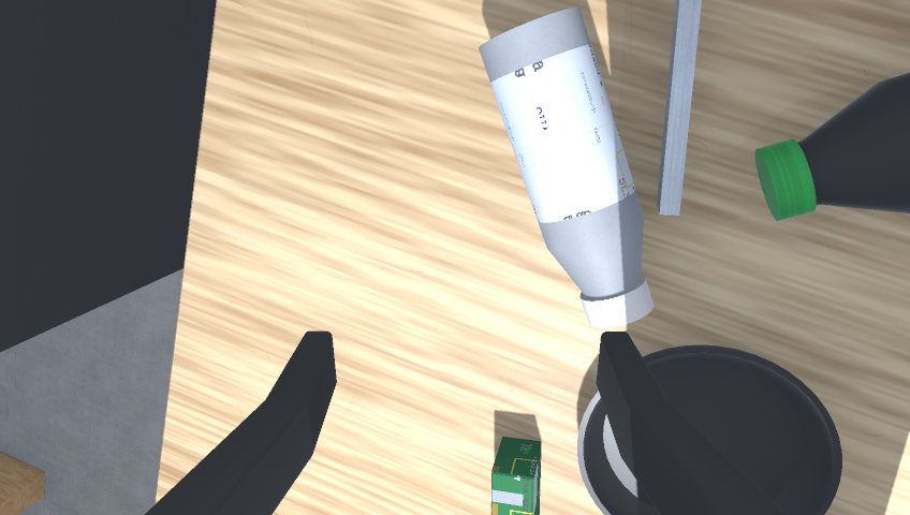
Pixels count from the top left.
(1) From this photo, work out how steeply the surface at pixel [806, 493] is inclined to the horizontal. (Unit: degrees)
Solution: ~55 deg
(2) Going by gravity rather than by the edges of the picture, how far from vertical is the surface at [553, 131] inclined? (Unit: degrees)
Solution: ~88 deg
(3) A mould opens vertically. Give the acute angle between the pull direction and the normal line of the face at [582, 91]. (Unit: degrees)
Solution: ~40 deg
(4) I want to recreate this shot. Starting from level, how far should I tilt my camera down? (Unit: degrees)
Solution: ~68 deg
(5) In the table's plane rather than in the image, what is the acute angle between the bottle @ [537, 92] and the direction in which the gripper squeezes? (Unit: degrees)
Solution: ~70 deg
